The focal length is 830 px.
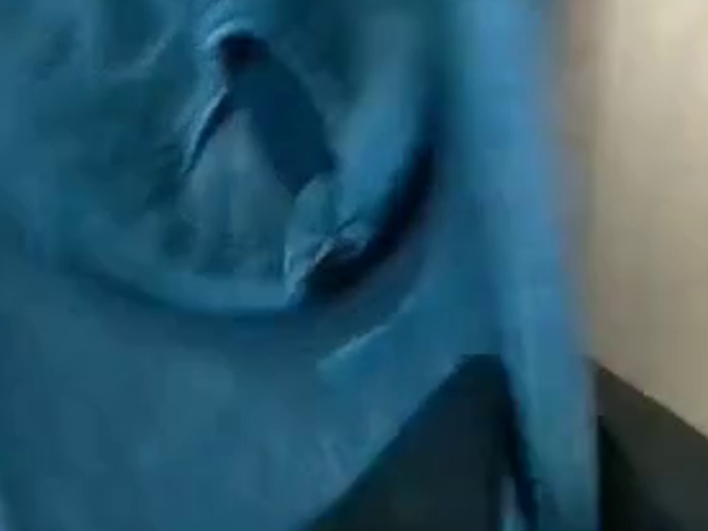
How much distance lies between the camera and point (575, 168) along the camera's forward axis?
0.453 ft

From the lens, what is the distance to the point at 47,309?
17.3 centimetres

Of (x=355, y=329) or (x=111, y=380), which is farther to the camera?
(x=111, y=380)

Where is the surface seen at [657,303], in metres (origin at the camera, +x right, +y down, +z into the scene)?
(0.049, 0.006, 0.129)

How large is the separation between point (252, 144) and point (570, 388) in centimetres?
8.8

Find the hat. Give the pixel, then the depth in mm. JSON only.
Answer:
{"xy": [209, 216], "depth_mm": 165}

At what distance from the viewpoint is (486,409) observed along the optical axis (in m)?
0.085

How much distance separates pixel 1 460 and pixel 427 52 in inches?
4.52

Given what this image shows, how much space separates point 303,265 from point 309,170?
0.68 inches

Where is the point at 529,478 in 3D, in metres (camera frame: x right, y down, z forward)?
(0.020, 0.024, 0.091)

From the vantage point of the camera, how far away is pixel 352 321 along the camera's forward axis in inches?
5.78

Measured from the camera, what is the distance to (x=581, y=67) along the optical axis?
137mm

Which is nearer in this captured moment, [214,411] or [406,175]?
[406,175]

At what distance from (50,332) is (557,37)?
11.4 centimetres

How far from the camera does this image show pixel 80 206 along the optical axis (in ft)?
0.569

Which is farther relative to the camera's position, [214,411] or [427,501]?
[214,411]

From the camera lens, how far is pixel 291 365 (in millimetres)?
154

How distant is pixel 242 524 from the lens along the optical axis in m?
0.155
